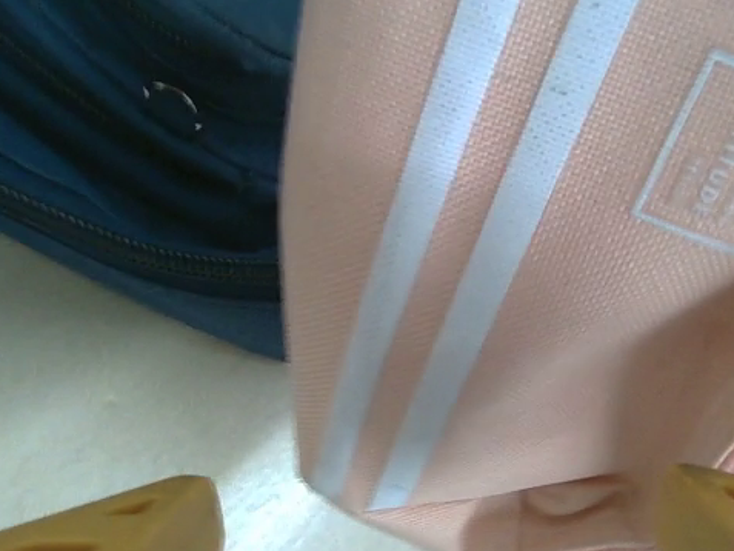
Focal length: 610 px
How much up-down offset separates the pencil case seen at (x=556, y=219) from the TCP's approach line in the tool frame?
4.4 centimeters up
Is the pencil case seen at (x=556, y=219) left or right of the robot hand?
right
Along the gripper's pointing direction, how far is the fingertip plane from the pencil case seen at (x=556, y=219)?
about 0.6 centimeters
